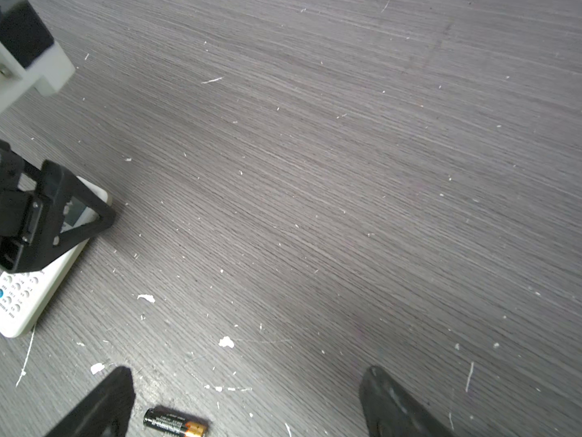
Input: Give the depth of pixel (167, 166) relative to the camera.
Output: Roughly 24.9cm
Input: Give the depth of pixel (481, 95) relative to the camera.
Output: Roughly 25.3cm
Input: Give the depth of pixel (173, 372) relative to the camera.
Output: Roughly 18.7cm
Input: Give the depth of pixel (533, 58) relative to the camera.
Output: Roughly 26.2cm
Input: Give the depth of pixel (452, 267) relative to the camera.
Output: Roughly 20.5cm
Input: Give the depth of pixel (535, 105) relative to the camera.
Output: Roughly 24.6cm
